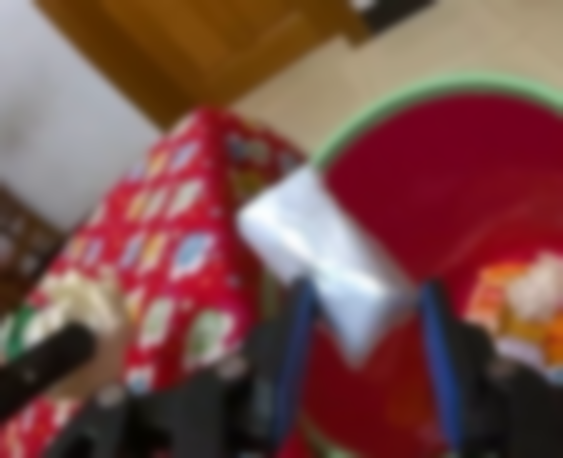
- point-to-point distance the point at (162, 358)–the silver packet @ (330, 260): 17 cm
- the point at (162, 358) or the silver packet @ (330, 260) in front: the silver packet @ (330, 260)
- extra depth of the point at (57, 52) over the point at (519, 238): 109 cm
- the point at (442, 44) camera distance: 115 cm
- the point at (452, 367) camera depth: 8 cm
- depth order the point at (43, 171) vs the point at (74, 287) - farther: the point at (43, 171)
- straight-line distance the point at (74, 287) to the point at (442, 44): 130 cm
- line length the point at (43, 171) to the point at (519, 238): 219 cm
